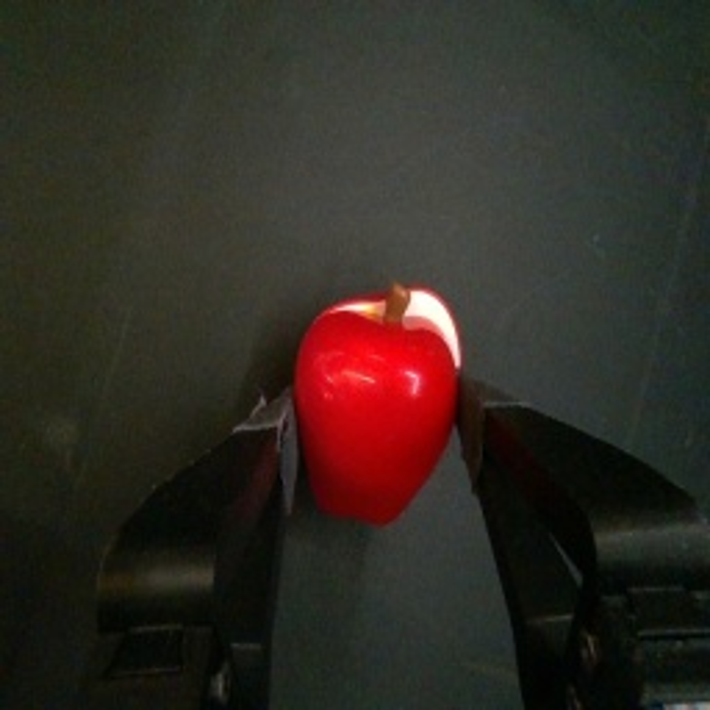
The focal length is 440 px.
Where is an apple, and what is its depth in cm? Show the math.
Pixel: (375, 386)
Edges: (296, 396), (453, 409)
Size in pixels = √((453 - 296)² + (409 - 396)²) = 158 px
Physical size ≈ 4.7 cm
Depth = focal length × physical size / size in pixels = 440 × 4.7 / 158 = 13.1 cm
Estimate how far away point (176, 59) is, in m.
0.174
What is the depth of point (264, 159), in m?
0.181
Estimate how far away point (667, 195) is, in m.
0.234
